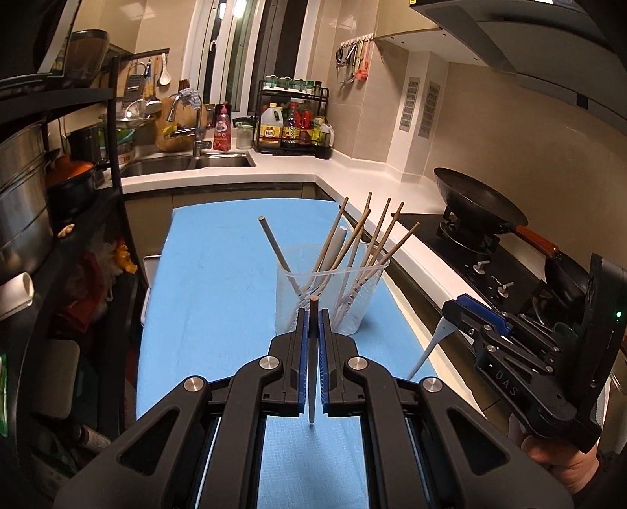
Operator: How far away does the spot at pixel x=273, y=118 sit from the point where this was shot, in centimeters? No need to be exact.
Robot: 114 cm
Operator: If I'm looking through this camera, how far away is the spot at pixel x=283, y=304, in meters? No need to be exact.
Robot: 0.32 m
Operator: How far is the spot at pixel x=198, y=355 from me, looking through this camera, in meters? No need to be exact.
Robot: 0.32 m
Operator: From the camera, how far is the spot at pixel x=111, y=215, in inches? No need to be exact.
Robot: 27 in
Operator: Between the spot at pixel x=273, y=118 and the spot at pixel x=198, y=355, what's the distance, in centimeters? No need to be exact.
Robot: 121 cm
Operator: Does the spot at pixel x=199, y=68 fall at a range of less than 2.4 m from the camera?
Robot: yes
